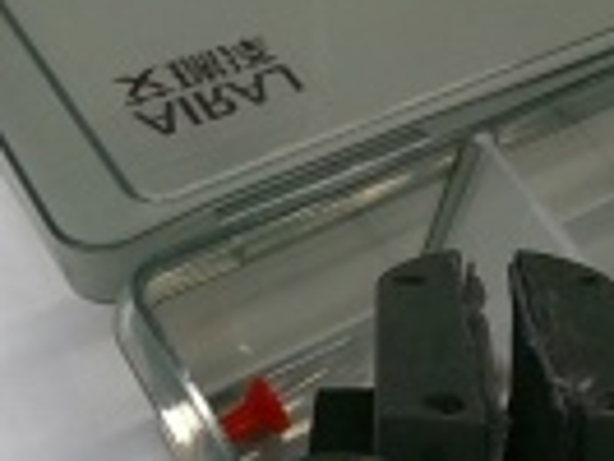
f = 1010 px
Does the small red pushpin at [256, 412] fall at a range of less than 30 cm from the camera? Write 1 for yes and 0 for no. 1
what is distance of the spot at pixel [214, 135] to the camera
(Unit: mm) about 158 mm
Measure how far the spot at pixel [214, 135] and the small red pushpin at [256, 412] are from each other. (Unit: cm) about 4.3 cm
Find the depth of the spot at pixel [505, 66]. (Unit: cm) about 18.7 cm
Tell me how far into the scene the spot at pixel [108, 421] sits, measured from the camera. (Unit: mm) about 148 mm
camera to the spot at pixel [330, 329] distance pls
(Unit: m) about 0.158 m
